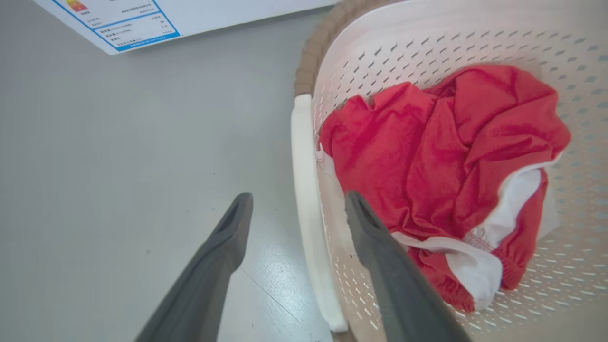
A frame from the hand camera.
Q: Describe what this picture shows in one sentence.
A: A two-fingered gripper hovers over the edge of a pale perforated basket holding crumpled red and white fabric, with a white labeled object on the grey floor nearby.
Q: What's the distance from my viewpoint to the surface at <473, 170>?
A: 18.9 cm
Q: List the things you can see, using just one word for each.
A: Basket, garment, gripper, floor, label, appliance
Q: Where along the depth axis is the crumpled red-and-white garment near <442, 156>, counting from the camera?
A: 20.1 cm
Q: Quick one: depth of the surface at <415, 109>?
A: 20.6 cm
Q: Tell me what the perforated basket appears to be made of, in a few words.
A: Light-colored plastic
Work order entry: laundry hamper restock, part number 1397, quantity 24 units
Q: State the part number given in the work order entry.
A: Part number 1397
